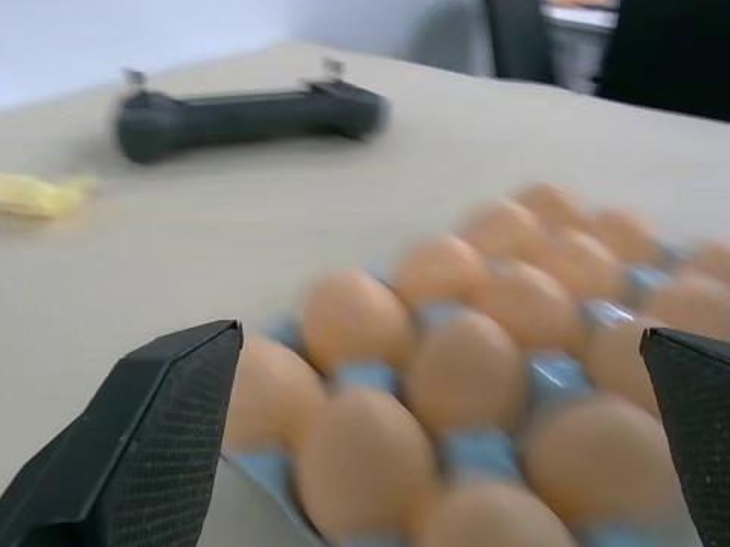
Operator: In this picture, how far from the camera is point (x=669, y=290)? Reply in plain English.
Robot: It's about 0.238m away.
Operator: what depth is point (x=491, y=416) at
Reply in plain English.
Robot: Approximately 0.191m.
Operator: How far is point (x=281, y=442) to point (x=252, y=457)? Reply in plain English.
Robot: About 0.010m.
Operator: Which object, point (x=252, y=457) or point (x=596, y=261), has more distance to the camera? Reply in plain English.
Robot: I think point (x=596, y=261).
